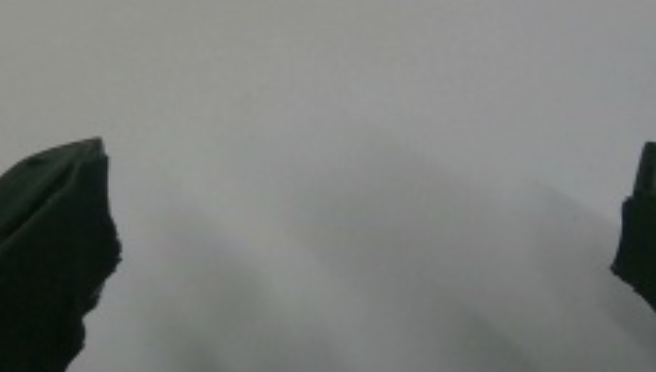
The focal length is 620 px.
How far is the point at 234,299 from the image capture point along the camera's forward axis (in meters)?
0.135

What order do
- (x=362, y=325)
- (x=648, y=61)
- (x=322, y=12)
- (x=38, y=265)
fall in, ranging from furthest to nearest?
(x=322, y=12), (x=648, y=61), (x=362, y=325), (x=38, y=265)

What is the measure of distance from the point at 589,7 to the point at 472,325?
10.8 cm

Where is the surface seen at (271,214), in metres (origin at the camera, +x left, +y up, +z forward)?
(0.014, -0.007, 0.147)

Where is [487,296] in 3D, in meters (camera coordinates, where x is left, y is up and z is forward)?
(-0.033, -0.023, 0.130)

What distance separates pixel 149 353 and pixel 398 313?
0.052 meters

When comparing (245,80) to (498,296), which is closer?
(498,296)

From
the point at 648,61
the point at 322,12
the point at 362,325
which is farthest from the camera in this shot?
the point at 322,12

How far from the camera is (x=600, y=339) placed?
12.3cm

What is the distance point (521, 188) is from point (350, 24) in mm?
75

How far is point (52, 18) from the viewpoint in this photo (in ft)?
0.663

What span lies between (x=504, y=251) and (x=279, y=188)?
5.4cm

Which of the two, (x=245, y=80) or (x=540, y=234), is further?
(x=245, y=80)

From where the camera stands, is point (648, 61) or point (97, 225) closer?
point (97, 225)

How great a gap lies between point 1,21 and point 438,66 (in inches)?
5.86

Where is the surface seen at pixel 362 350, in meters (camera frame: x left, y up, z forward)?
(-0.007, -0.032, 0.126)

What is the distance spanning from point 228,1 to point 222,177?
0.243 ft

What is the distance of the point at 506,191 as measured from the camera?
0.477 feet

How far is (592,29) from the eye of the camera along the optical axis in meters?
0.176

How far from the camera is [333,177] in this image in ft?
0.499

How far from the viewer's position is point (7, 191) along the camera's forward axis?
0.075 metres

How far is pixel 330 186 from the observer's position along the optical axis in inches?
5.93

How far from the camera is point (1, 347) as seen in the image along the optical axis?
0.064 metres
